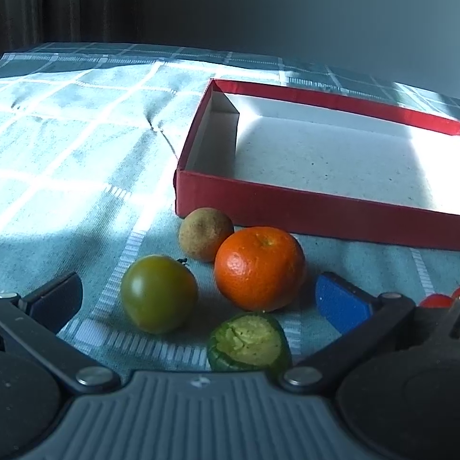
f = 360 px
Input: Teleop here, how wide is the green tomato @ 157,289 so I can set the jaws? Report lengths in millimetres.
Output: 33mm or so.
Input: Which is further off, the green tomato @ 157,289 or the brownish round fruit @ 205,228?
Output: That's the brownish round fruit.
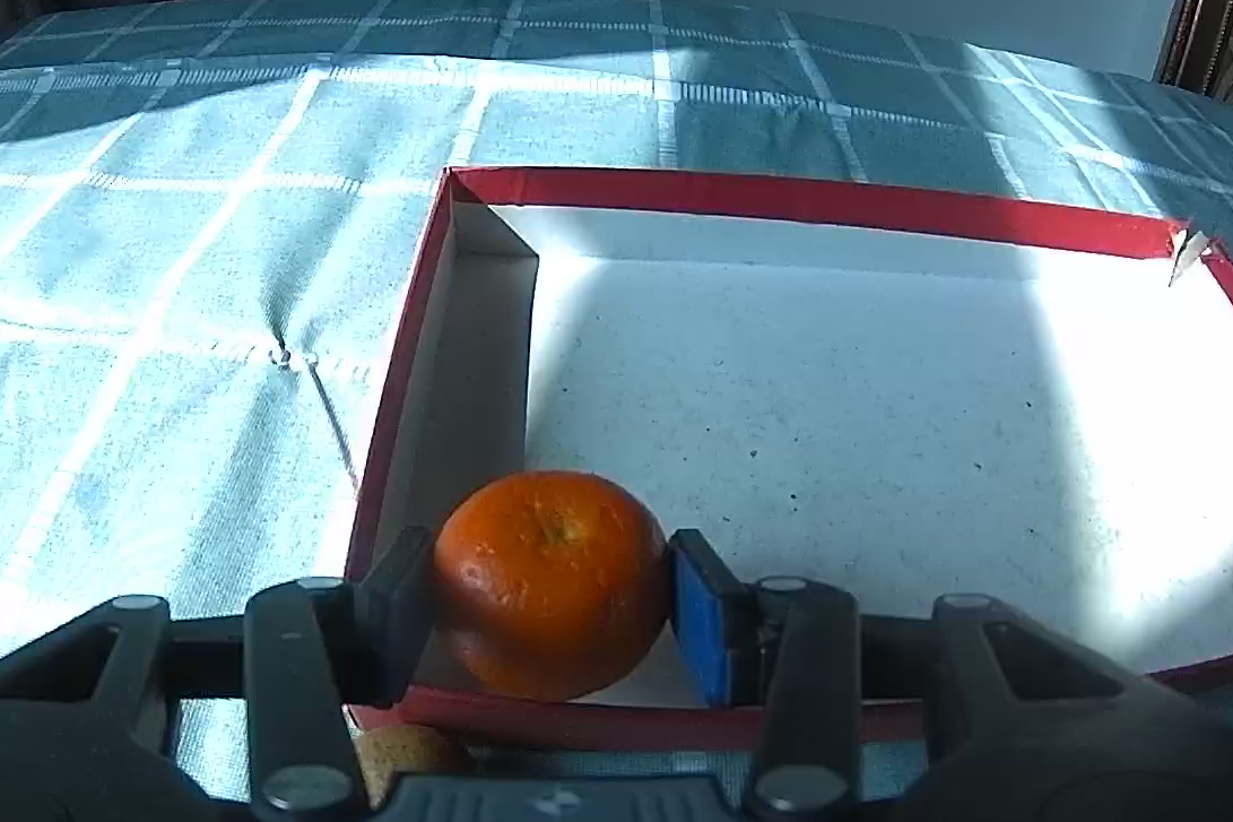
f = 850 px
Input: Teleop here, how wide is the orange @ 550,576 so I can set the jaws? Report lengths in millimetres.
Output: 36mm or so.
